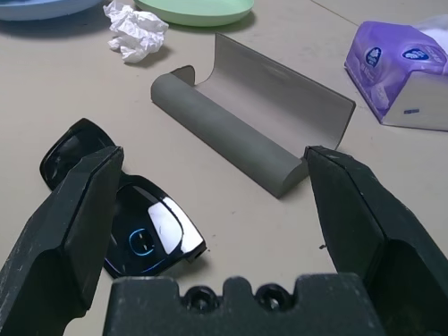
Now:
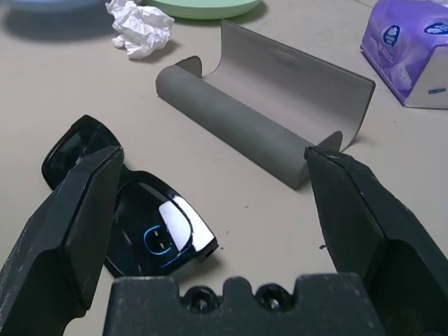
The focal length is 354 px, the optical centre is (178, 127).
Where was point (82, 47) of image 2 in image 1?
[78, 49]
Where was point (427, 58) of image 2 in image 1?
[404, 81]
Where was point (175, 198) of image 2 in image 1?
[167, 201]
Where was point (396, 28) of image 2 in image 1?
[378, 50]
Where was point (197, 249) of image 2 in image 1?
[186, 251]
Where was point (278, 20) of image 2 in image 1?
[268, 32]
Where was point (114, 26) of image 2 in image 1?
[111, 29]
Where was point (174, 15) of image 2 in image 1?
[168, 21]
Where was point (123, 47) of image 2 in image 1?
[119, 50]
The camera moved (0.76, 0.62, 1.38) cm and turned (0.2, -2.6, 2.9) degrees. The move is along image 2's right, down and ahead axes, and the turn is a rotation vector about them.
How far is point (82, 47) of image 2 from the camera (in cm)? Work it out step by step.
In image 1: (78, 49)
Lens distortion: small
Corrected for the turn = (78, 49) rotated by (-0.2, 2.6, -2.9) degrees = (91, 56)
Shift in x = 91 - 82 = 9 px, too small to triangulate
Estimated depth ≈ 39.4 cm
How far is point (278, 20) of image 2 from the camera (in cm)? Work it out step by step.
In image 1: (268, 32)
Lens distortion: small
Corrected for the turn = (268, 32) rotated by (-0.2, 2.6, -2.9) degrees = (280, 27)
Shift in y = 27 - 20 = 7 px, too small to triangulate
Estimated depth ≈ 48.4 cm
